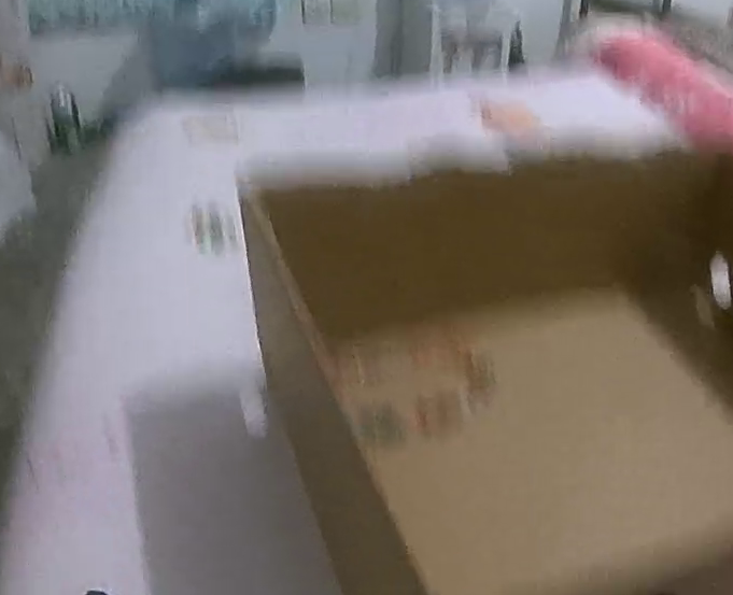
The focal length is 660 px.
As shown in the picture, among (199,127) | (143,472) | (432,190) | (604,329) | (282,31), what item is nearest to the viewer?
(143,472)

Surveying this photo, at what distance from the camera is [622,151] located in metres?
0.354

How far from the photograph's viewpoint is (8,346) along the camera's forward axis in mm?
1126

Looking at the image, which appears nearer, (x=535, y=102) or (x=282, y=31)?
(x=535, y=102)

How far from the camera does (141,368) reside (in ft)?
1.162

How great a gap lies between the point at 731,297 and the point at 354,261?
237 mm

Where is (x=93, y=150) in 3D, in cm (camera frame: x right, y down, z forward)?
(-80.7, -47.0, 183.8)

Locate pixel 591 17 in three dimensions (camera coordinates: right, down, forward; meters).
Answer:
(0.700, -0.928, 1.912)

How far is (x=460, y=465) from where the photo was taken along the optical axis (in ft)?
0.991

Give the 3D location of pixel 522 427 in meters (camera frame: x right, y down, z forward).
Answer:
(0.079, 0.064, 0.321)

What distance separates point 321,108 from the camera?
686 mm

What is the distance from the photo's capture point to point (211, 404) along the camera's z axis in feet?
1.092

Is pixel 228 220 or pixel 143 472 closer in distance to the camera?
pixel 143 472

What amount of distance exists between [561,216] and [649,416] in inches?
4.80

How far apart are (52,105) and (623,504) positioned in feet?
6.440

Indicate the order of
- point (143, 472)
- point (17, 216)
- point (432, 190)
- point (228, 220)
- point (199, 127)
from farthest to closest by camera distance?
1. point (17, 216)
2. point (199, 127)
3. point (228, 220)
4. point (432, 190)
5. point (143, 472)

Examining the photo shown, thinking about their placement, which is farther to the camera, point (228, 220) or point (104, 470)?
point (228, 220)

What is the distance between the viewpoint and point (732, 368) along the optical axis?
36.5 cm

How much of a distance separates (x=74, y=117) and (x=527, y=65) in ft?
4.728

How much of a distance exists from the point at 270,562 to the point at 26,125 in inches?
72.62

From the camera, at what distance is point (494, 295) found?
379 millimetres

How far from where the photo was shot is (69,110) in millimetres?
1781

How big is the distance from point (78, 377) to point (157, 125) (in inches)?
15.14
